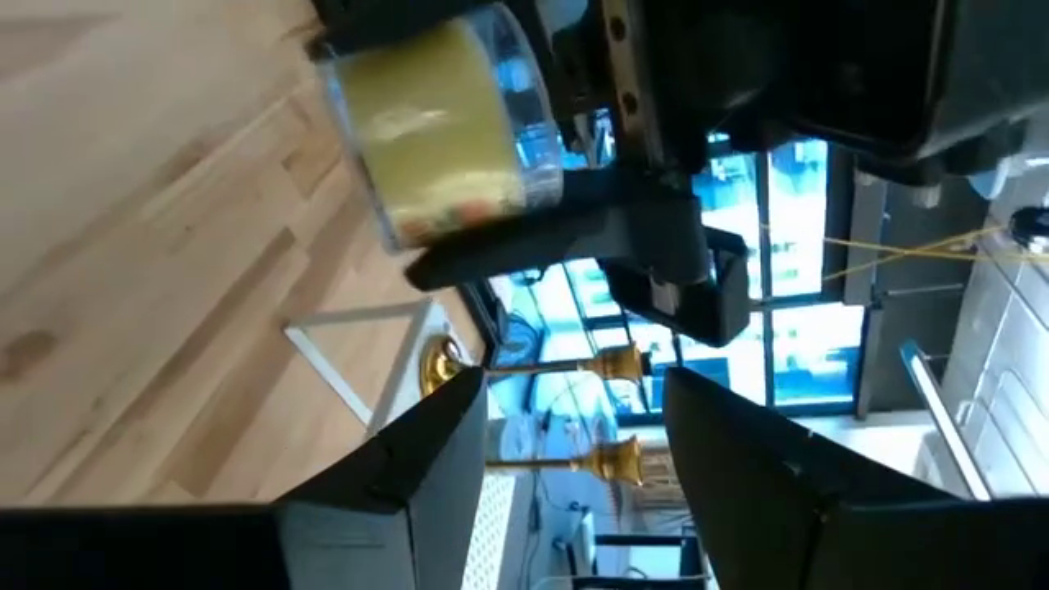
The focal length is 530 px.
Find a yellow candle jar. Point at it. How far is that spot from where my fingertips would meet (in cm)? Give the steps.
Where the fingertips would meet: at (586, 386), depth ~ 10.9 cm
Yellow candle jar: at (438, 100), depth ~ 11.2 cm
Forward = object depth - fingertip depth = 11.2 - 10.9 = 0.3 cm
Right of the fingertips ~ -3.1 cm
Down from the fingertips ~ -6.0 cm
Straight-line distance = sqrt(forward**2 + right**2 + down**2) = sqrt(0.3**2 + (-3.1)**2 + (-6.0)**2) = 6.8 cm
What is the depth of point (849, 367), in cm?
491.9
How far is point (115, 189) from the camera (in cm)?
35.5
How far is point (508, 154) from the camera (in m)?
0.119
